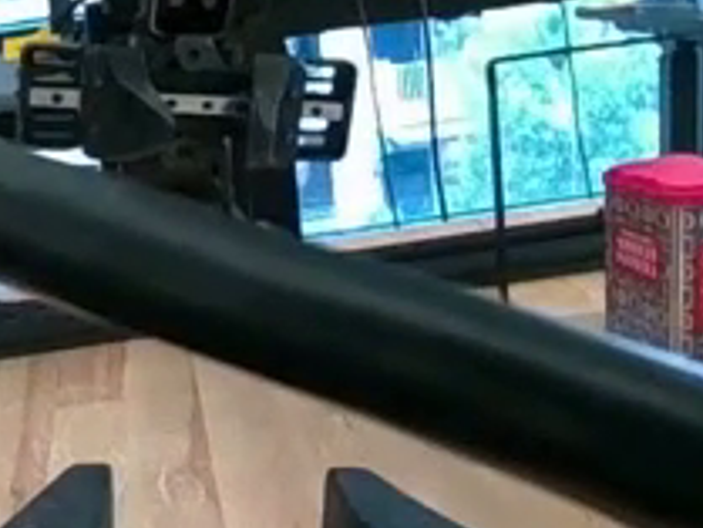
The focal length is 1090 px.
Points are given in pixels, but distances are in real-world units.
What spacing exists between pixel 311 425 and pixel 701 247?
0.210 m

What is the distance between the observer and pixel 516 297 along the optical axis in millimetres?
767

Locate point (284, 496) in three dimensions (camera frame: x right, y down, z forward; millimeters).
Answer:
(-33, 109, 512)

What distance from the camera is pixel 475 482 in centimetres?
51.4

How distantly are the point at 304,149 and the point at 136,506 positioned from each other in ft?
0.727

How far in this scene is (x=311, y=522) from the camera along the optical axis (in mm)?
487

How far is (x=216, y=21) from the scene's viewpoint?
588 mm

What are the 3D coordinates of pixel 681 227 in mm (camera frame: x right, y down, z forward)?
(132, -14, 491)

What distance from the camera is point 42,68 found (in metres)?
0.556

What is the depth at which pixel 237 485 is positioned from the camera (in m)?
0.523

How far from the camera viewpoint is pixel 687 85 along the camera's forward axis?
8.668ft

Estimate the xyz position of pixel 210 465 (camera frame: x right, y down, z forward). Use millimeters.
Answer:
(-72, 102, 546)

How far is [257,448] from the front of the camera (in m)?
0.563

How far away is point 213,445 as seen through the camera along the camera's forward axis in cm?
57.2
